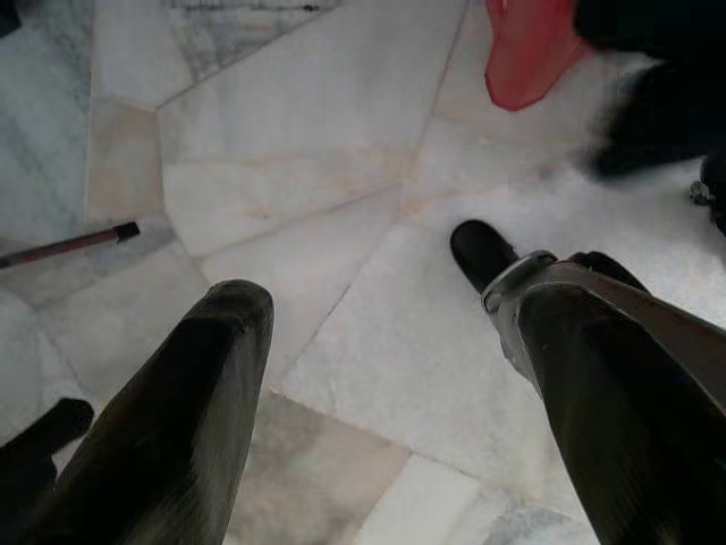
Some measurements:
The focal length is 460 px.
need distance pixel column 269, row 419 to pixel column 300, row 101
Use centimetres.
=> 48.4
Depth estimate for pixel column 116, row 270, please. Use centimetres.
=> 73.3
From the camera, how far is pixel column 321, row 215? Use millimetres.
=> 670
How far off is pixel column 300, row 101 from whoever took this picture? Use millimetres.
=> 654
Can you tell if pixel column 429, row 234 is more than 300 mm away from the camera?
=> yes
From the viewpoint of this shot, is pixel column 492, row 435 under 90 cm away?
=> yes
